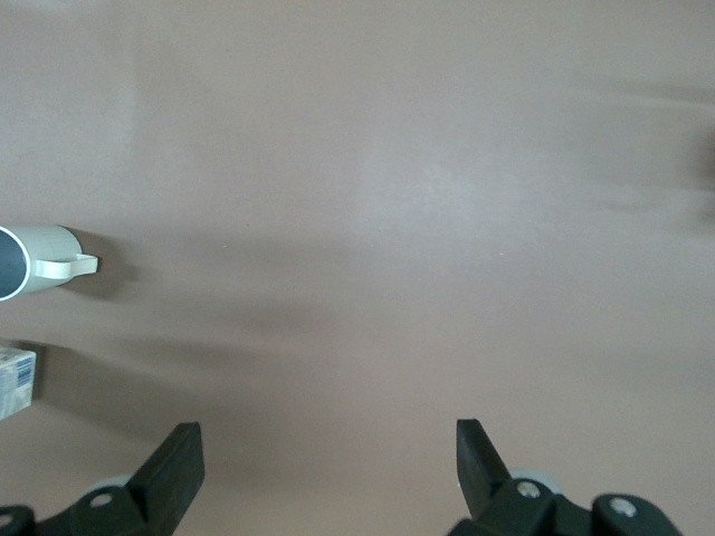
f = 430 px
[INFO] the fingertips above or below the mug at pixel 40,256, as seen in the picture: below
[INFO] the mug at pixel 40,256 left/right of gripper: left
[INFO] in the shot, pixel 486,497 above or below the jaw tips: below
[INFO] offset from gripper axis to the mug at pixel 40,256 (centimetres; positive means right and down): -33, -4
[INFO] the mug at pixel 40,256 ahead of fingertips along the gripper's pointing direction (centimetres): 30
